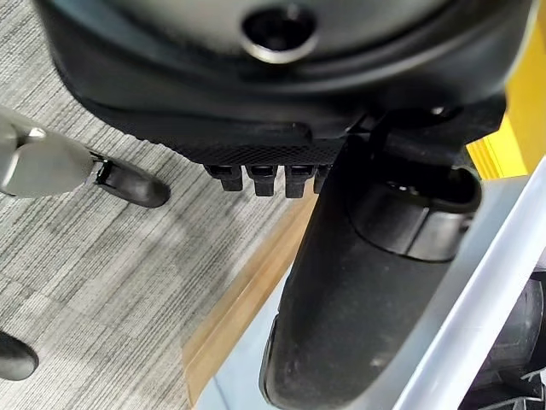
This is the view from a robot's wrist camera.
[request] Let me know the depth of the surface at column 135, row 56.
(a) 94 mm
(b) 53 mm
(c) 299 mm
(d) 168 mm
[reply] b
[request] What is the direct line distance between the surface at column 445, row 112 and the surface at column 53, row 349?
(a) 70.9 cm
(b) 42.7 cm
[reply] a
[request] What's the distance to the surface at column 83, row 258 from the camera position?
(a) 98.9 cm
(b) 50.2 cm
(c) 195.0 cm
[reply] b
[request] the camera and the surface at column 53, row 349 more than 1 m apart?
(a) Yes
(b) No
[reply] b
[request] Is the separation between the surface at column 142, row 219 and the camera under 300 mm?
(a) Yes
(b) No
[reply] b
